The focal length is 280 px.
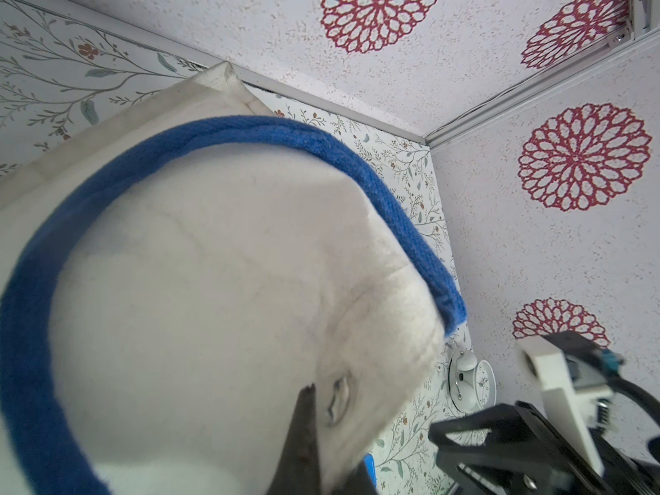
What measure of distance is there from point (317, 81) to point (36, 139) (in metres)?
0.40

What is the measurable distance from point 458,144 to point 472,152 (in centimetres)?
4.1

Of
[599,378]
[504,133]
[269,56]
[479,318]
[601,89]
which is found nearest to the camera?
[599,378]

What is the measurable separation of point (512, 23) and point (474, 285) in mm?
557

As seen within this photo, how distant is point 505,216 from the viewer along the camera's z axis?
70.8cm

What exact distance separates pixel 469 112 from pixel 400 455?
0.74 meters

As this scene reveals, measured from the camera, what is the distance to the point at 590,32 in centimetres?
51.7

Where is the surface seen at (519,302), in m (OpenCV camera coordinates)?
(0.472, 0.128, 0.698)

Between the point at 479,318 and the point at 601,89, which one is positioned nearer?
the point at 601,89

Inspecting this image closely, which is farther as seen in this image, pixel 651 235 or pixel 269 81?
pixel 651 235

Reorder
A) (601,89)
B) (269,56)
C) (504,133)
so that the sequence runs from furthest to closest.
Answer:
1. (504,133)
2. (601,89)
3. (269,56)

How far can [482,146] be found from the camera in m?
0.74

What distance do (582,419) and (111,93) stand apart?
49.1 cm

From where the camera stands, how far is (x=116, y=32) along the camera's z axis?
315mm

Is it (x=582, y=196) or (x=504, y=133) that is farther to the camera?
(x=504, y=133)

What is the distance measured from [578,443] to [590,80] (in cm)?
68.3

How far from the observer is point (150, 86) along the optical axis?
1.029 ft

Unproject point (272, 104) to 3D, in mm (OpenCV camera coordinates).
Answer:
(-91, -210, 431)

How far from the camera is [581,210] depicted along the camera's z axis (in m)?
0.60

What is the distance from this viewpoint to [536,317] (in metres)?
0.68

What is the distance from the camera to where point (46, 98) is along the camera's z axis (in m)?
0.25

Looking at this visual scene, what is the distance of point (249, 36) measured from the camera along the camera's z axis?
15.30 inches

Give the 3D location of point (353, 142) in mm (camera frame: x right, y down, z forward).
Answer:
(45, -193, 544)
